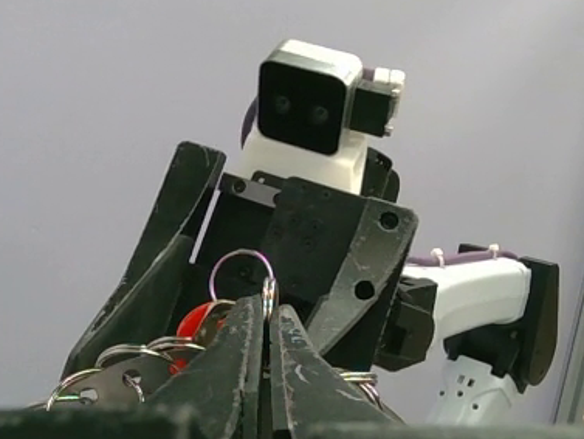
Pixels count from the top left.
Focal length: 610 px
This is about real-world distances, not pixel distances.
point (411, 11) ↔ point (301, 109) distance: 60.5 centimeters.
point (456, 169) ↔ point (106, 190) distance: 48.2 centimeters.
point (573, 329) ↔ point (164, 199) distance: 74.2 centimeters.
